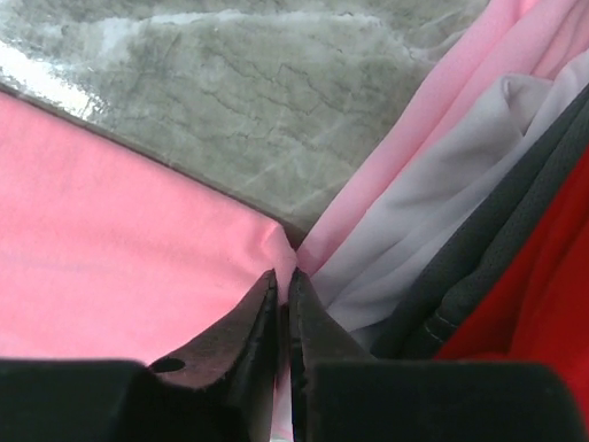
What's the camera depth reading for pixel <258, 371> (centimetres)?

10.6cm

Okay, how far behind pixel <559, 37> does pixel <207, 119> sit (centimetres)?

3.1cm

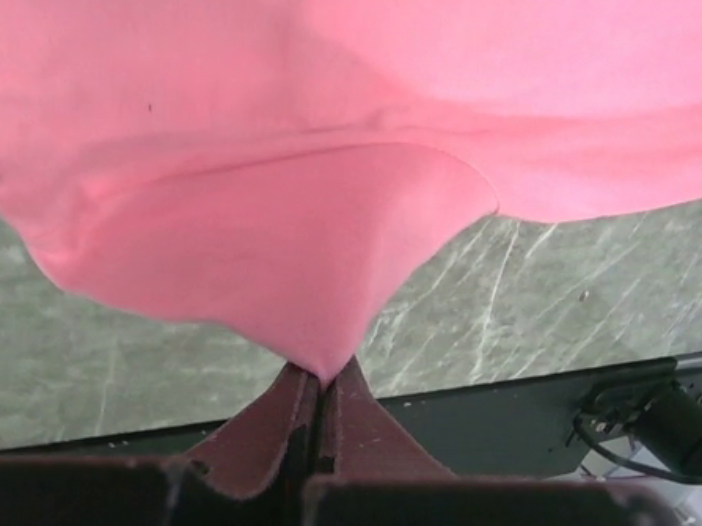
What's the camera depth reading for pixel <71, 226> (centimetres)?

23.5cm

